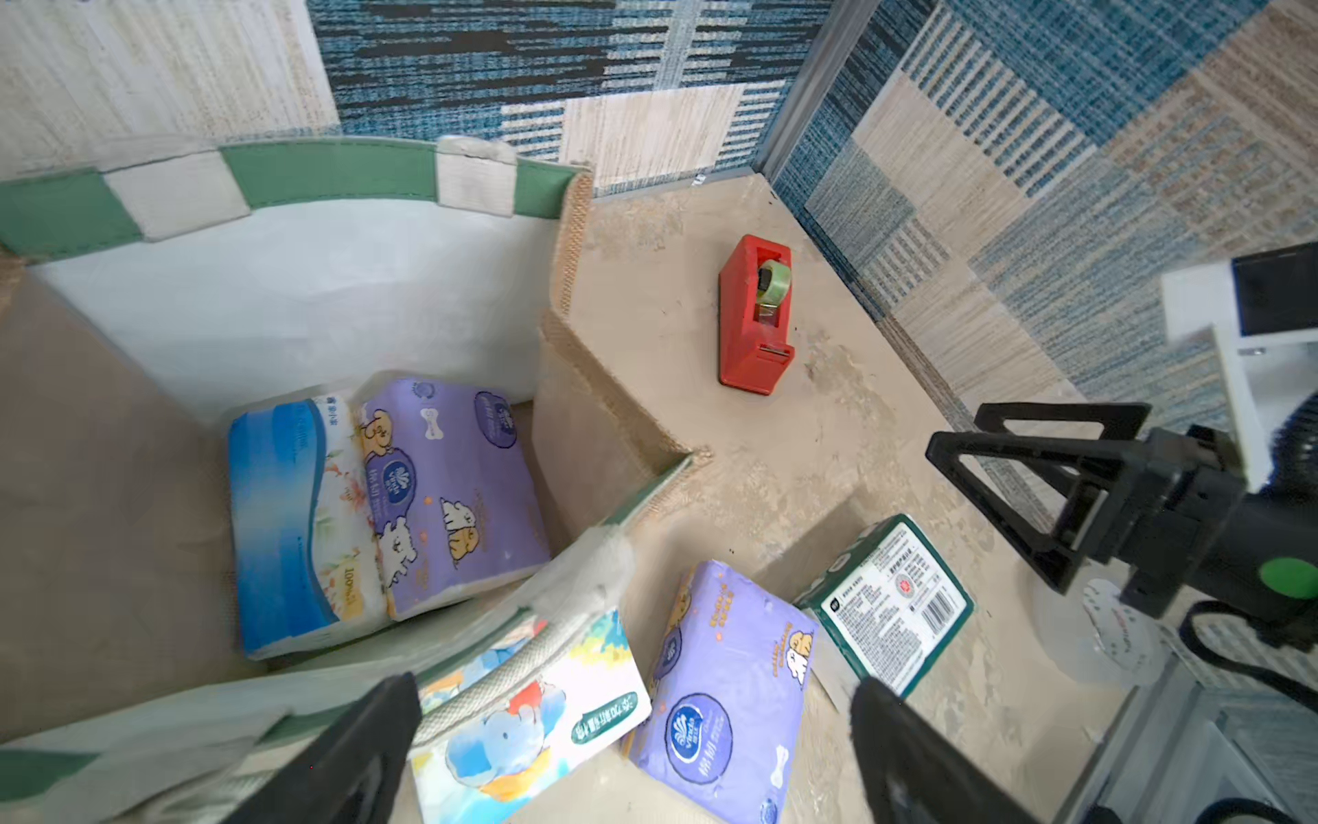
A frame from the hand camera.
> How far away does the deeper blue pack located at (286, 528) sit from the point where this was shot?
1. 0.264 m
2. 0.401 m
1.
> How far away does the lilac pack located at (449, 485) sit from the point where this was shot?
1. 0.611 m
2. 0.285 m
2.
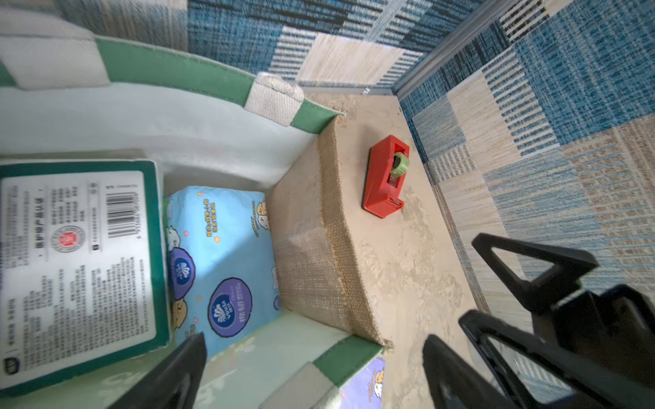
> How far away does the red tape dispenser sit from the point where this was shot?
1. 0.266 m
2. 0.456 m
2.
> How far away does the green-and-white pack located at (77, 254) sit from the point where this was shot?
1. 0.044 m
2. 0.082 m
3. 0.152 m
3.
